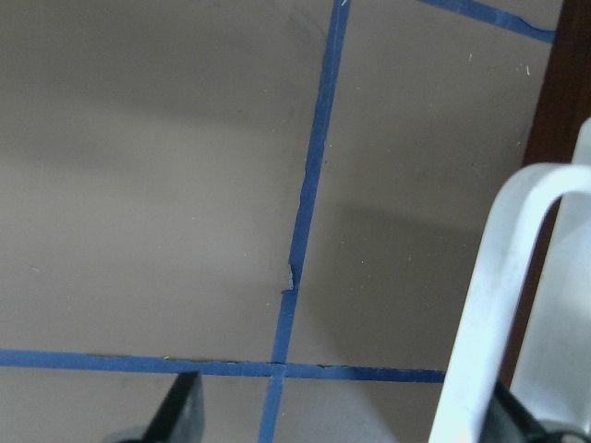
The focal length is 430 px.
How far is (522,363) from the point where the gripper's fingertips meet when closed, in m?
0.08

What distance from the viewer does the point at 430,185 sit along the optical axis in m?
0.28

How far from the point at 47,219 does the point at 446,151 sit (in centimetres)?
24.1

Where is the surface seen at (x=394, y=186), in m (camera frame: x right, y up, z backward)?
(0.063, 0.023, -0.276)

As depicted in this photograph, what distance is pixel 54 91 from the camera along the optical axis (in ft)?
0.72

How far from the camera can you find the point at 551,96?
28.9 centimetres

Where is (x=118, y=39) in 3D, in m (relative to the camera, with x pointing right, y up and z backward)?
(-0.092, 0.095, -0.221)

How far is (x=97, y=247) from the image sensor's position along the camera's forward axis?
237mm

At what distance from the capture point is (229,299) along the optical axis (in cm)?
26.2

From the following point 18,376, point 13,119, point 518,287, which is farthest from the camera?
point 18,376

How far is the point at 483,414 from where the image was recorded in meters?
0.13

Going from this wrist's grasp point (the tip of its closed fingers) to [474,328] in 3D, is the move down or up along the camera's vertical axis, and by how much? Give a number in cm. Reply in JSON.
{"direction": "up", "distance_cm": 2.2}

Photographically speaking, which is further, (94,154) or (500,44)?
(500,44)

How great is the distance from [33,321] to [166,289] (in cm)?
7.2

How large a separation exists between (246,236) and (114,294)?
0.268 ft

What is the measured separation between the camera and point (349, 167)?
0.27m

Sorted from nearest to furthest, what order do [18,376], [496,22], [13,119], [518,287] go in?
1. [518,287]
2. [13,119]
3. [18,376]
4. [496,22]

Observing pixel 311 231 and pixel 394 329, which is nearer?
pixel 311 231

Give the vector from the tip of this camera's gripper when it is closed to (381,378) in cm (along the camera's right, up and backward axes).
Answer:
(4.7, -5.1, -13.9)

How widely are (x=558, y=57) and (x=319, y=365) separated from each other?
261 millimetres

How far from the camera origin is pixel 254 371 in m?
0.28

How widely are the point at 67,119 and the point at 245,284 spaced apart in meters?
0.13

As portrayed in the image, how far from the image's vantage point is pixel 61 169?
226 mm

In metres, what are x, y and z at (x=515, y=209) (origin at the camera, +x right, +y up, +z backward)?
(0.075, 0.005, -0.147)

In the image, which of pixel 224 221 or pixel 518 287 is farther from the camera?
pixel 224 221

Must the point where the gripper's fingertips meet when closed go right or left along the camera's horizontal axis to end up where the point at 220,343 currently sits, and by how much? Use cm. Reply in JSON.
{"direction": "left", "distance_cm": 6.0}

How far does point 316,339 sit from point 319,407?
5.0 cm
